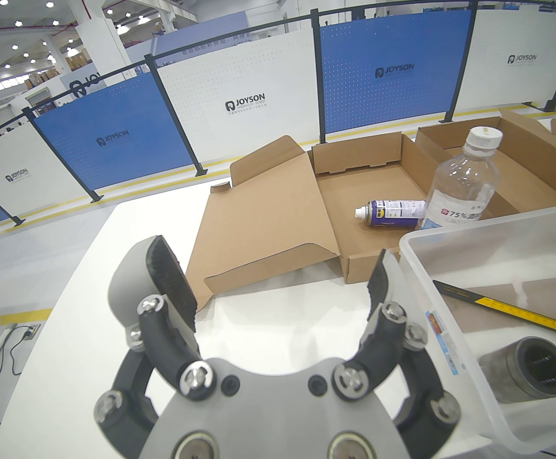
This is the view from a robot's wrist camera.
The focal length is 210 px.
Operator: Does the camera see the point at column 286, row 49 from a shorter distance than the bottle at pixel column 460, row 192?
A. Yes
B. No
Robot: B
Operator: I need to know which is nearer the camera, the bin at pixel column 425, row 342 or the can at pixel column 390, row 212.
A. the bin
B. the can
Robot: A
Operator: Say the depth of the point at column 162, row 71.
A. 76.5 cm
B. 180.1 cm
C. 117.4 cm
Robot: B
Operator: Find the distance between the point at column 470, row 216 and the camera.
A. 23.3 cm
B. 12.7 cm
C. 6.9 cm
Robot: A
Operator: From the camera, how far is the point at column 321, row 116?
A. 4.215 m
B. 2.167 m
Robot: B
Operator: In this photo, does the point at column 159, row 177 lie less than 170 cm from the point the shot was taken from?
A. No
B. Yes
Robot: A
